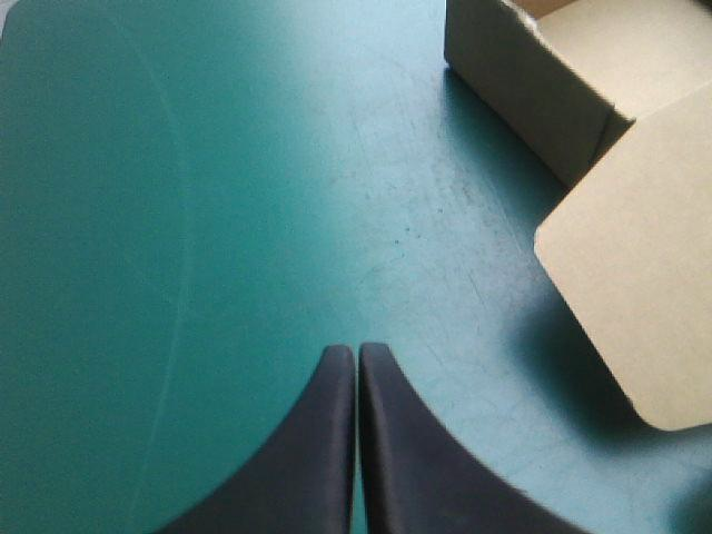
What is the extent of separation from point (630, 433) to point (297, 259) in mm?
242

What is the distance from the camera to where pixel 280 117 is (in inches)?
18.83

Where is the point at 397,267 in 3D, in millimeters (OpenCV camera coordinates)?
(34, 20, 399)

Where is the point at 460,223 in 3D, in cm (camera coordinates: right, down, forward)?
(8.2, -1.2, 41.4)

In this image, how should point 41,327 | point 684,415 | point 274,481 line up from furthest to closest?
point 41,327, point 684,415, point 274,481

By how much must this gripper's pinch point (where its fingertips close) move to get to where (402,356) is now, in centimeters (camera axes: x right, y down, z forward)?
(3.2, 4.7, 24.6)

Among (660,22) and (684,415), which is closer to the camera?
(684,415)

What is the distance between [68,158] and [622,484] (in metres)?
0.474

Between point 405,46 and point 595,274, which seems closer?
point 595,274

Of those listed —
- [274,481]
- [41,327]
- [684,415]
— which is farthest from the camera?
[41,327]

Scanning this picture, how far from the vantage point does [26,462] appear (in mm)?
349

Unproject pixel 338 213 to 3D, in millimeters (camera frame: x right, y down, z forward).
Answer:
(-10, -21, 426)

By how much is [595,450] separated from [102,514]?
0.969ft

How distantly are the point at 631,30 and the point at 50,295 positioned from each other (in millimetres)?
525

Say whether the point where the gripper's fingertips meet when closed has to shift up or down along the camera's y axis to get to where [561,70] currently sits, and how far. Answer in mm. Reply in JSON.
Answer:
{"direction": "up", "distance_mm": 139}

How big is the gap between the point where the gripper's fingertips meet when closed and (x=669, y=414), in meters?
0.222

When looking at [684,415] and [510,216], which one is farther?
[510,216]

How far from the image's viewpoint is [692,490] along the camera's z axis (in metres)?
0.317

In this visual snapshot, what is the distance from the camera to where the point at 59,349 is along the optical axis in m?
0.385

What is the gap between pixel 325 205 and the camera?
0.431 m

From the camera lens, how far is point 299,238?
0.417m

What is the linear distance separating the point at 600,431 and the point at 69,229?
1.325ft

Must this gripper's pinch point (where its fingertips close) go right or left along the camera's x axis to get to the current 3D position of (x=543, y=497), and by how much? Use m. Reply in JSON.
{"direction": "right", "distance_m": 0.109}

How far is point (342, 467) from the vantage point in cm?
7.3

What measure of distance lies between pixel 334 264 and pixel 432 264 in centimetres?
7.1

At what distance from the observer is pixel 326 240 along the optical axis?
0.414 metres

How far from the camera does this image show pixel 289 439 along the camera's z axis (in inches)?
3.13
